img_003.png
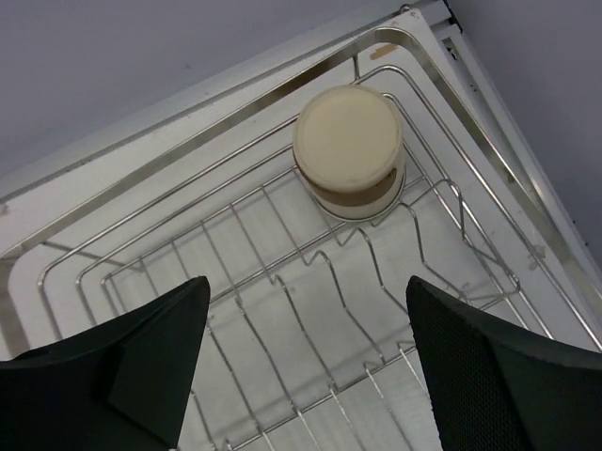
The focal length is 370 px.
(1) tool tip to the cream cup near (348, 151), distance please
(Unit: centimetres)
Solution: roughly 9.3 centimetres
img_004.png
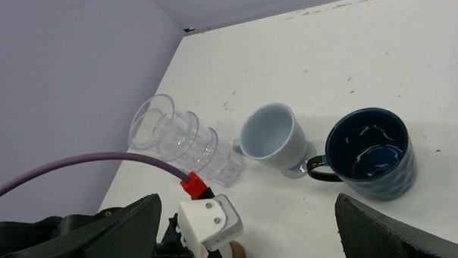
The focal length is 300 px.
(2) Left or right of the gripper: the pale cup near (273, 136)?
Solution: right
